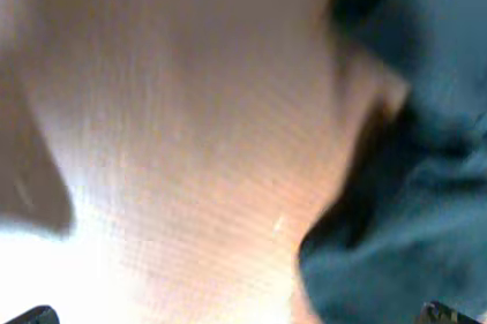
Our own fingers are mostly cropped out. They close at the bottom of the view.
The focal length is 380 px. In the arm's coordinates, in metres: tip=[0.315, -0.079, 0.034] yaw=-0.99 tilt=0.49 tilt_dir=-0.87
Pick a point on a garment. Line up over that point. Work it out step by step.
Garment: at (482, 132)
Where the gripper would land: (174, 239)
Error right in the picture ≈ 0.151 m
Error up in the picture ≈ 0.026 m
Picture right, in the arm's axes = (cos(yaw), sin(yaw)) = (cos(-0.99), sin(-0.99)) = (0.549, -0.836)
Picture up, in the arm's axes = (-sin(yaw), cos(yaw)) = (0.836, 0.549)
Move = error right × picture right + error up × picture up = 0.151 × (0.549, -0.836) + 0.026 × (0.836, 0.549) = (0.105, -0.112) m
New position = tip + move = (0.315, -0.079) + (0.105, -0.112) = (0.420, -0.191) m
Distance to move = √(0.105² + (-0.112)²) = 0.154 m
Lined up before moving (within 0.02 m)? 0.154 ≥ 0.02, so no
